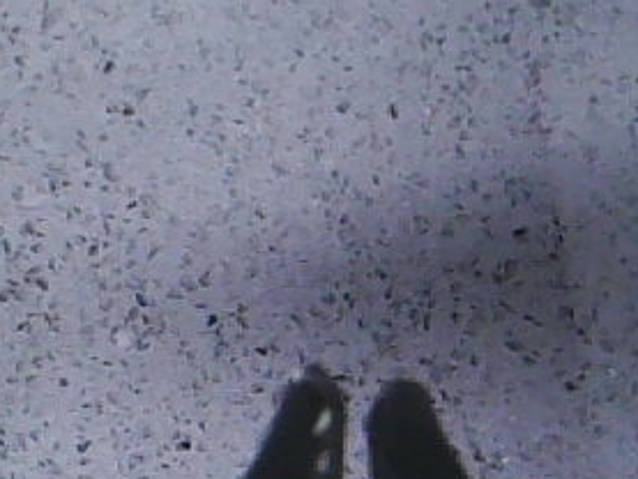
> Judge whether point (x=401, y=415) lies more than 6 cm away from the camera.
yes
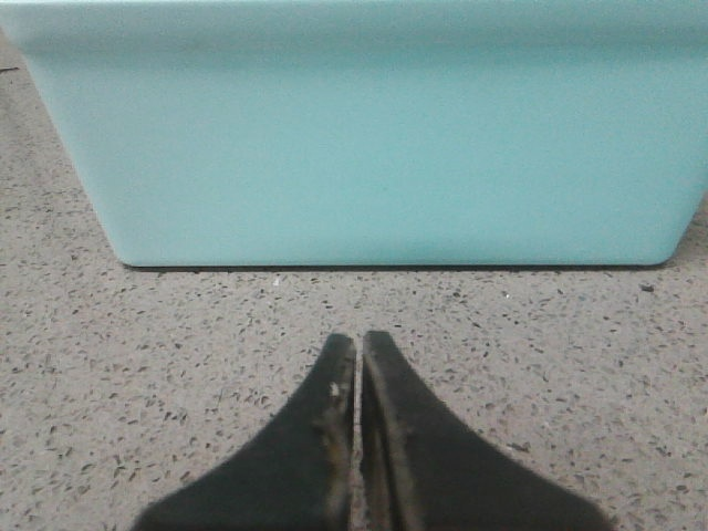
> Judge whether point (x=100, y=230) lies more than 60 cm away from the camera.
no
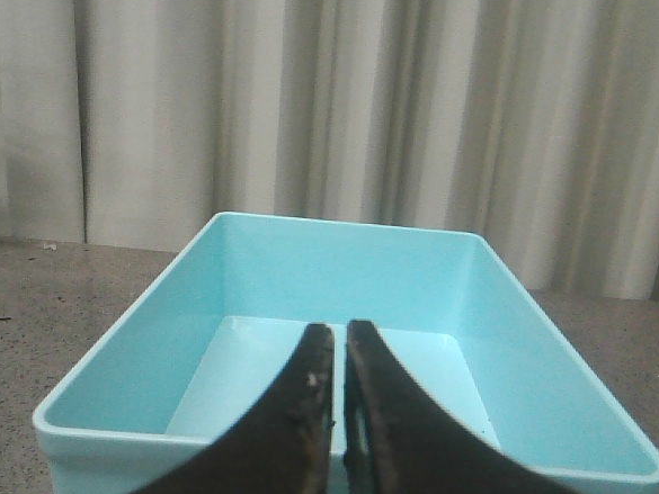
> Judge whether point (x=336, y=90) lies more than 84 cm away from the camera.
no
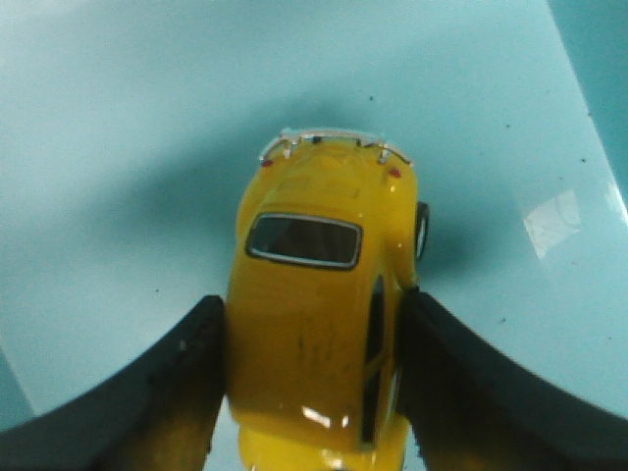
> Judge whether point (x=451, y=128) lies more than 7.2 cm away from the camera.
yes
